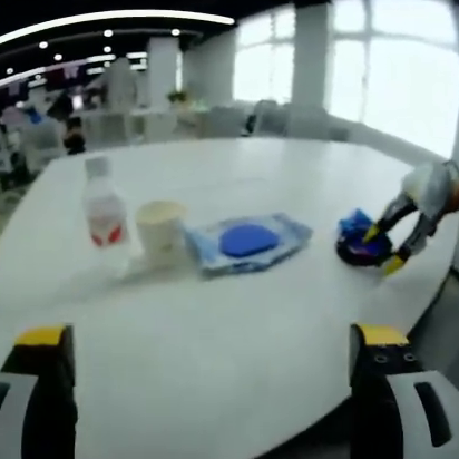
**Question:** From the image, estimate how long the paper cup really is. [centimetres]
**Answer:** 9.6

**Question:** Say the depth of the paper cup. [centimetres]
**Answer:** 31.1

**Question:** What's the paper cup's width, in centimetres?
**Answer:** 6.0

